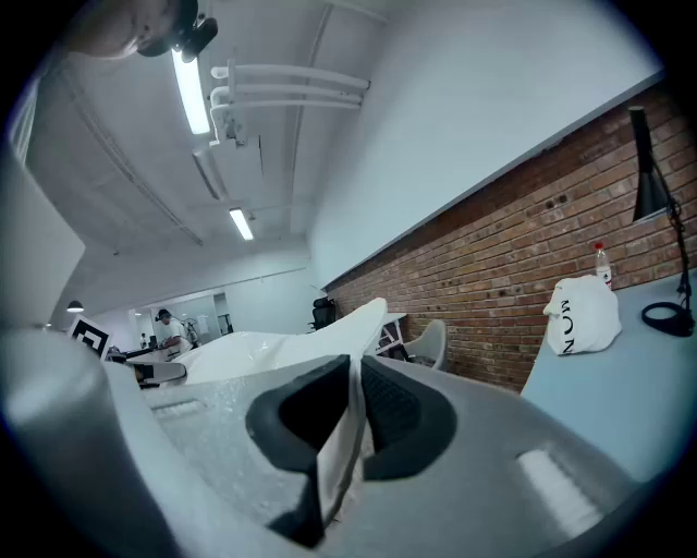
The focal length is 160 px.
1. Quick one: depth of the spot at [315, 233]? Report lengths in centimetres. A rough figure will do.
~369 centimetres
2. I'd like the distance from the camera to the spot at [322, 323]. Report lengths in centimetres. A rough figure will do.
~285 centimetres
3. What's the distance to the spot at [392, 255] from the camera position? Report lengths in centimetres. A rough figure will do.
~162 centimetres
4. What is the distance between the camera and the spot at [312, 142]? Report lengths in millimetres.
~1944 millimetres
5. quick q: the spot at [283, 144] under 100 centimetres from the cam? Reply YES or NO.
NO
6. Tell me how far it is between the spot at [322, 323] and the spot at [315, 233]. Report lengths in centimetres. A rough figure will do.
~201 centimetres
